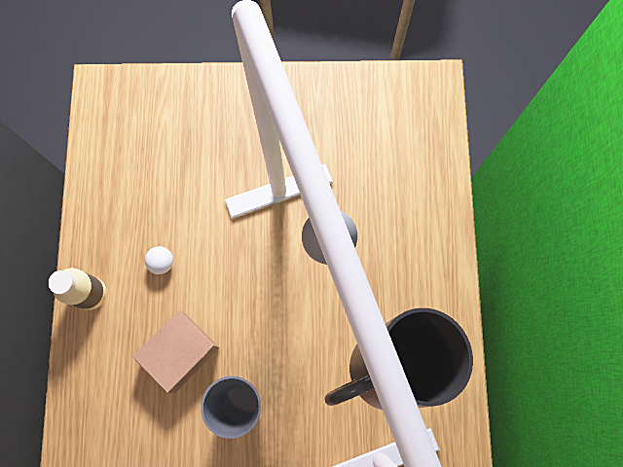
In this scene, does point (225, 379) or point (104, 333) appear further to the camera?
point (104, 333)

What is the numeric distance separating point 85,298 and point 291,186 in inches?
12.92

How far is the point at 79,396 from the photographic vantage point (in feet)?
2.842

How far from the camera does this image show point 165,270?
88.3 cm

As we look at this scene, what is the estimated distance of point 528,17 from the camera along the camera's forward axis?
187.8 cm

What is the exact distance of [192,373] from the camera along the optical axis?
33.66 inches

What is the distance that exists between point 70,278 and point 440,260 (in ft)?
1.675

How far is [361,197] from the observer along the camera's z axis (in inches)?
36.67

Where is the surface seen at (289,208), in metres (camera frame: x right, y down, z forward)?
(-0.033, -0.037, 0.928)

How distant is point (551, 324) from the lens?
3.517ft

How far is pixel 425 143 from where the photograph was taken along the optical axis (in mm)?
951

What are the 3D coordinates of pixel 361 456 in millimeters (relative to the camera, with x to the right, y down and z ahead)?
(68, 301, 836)

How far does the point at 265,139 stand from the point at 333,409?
39.4 centimetres

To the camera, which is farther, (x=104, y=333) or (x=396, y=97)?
(x=396, y=97)

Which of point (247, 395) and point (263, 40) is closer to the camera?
point (263, 40)

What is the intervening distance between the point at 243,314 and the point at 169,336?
11.1 cm

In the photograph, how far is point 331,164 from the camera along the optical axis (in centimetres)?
94.3
